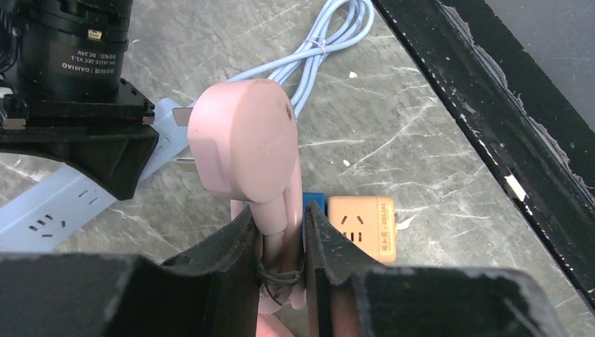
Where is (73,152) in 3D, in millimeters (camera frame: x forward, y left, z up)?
(217, 157, 11)

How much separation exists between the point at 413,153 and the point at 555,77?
196 millimetres

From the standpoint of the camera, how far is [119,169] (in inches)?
10.03

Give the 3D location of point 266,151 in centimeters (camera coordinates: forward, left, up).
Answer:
(9.3, 0.9, 0.5)

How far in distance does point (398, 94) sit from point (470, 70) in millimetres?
93

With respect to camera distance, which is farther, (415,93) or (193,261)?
(415,93)

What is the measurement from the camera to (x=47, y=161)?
33.9 cm

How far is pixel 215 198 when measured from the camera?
329 mm

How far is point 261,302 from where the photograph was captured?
126 millimetres

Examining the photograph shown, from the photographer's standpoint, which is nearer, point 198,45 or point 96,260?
point 96,260

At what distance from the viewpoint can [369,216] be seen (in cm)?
26.5

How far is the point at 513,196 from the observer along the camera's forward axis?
33.0 cm

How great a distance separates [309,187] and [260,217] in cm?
22.7

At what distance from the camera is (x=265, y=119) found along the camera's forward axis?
91mm

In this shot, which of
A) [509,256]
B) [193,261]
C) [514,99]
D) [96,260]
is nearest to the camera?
[96,260]

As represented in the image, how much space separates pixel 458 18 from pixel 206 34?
30.8cm

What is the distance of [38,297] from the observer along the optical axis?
3.2 centimetres

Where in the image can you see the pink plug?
(243, 138)

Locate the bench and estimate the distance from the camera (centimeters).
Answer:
(427, 153), 34.1 centimeters
